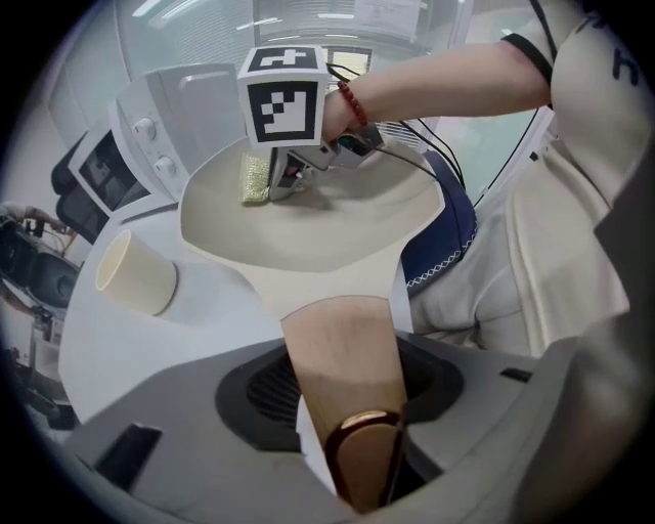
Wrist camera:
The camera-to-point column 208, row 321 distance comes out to 137 mm.
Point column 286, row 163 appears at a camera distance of 155 mm.
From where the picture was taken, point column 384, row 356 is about 74 mm away.
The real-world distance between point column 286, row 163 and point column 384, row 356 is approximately 199 mm.
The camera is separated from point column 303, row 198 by 247 mm.
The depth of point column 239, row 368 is 55 mm.
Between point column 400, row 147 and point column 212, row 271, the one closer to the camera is point column 212, row 271.
